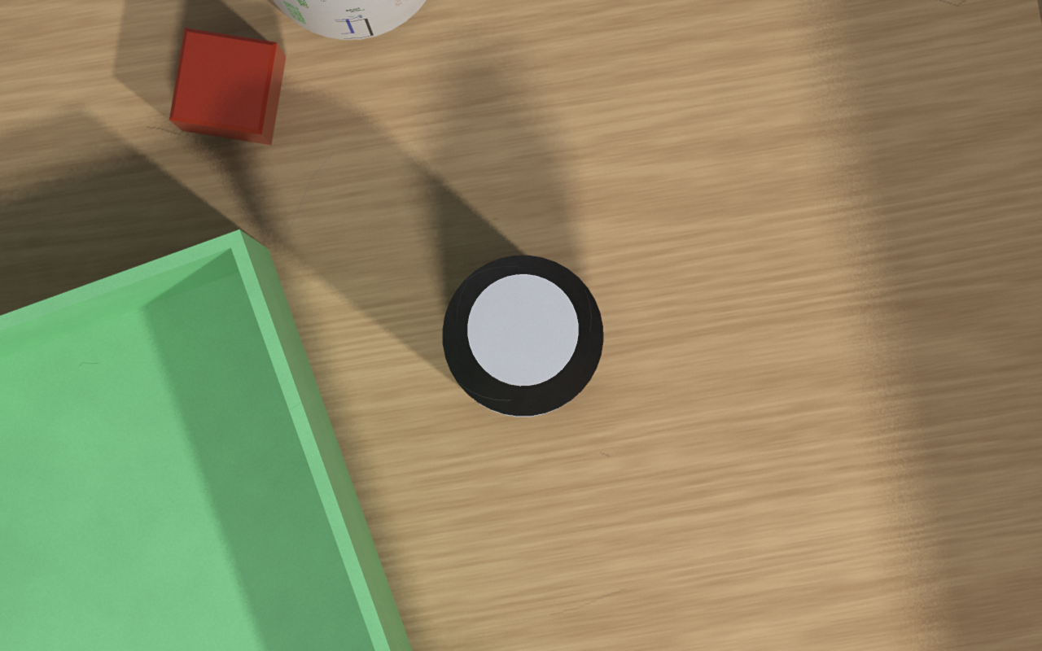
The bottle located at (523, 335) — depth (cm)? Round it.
60
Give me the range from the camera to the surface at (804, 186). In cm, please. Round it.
73
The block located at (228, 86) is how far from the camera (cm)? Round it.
71
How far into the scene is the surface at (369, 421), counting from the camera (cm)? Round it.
73
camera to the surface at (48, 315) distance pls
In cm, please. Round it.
66
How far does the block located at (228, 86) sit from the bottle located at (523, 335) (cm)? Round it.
16
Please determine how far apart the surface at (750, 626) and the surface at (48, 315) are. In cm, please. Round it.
25
